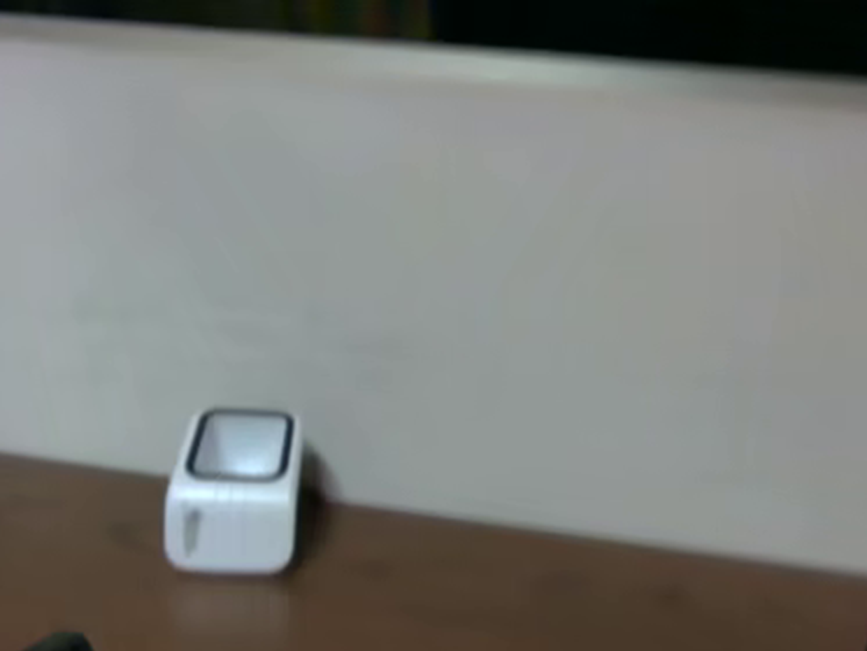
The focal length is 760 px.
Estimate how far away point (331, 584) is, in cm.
53.5
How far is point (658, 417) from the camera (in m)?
0.61
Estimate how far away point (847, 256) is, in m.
0.56
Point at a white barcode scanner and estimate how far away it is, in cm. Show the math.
Pixel: (233, 480)
Edges: (169, 486), (296, 495)
Size in the image = sqrt((296 - 169)^2 + (495 - 486)^2) = 127 px
Physical size: about 8.7 cm
Depth = focal length * physical size / size in the image = 760 * 8.7 / 127 = 52.1 cm
